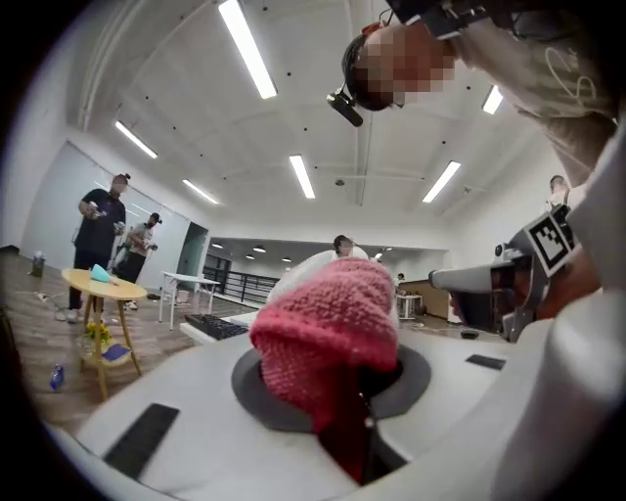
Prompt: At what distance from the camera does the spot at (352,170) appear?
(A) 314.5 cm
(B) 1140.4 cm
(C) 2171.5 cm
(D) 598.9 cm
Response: (A)

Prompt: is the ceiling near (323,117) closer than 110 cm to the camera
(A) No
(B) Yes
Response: (A)

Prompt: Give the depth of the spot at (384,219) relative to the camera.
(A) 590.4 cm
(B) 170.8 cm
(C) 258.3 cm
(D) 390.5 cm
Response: (D)

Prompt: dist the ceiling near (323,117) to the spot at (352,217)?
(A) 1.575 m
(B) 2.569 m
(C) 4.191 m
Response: (B)

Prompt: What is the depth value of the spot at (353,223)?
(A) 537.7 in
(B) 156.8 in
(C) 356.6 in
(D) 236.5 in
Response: (B)

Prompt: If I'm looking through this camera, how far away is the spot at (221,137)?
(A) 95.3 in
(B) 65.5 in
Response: (A)

